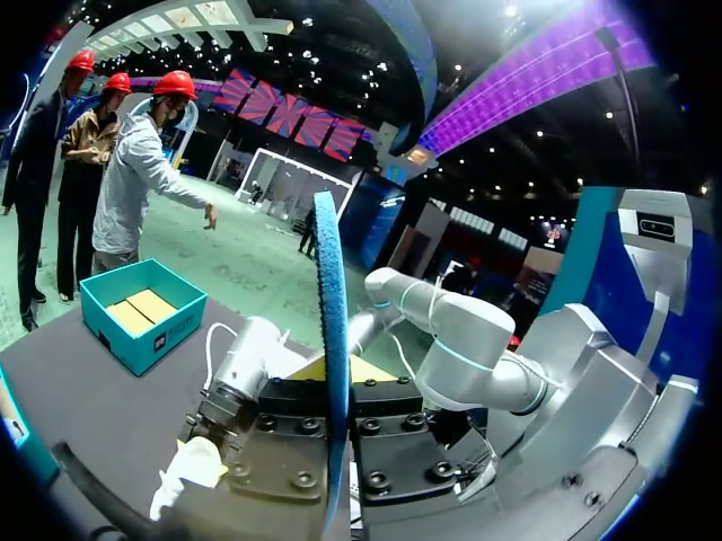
### Estimate the real-world distance between the spot at <194, 159> and the spot at <511, 186>. Round it.
9.2 m

### Estimate the real-world distance between the spot at <352, 238> and the spot at <236, 112>. Round it.
5.4 m

### Estimate the real-world distance between the spot at <458, 392> and the spot at <225, 249>. Round it.
4.0 m

### Of the spot at <194, 159> and the spot at <225, 249>, which is a longer way from the camera?
the spot at <194, 159>

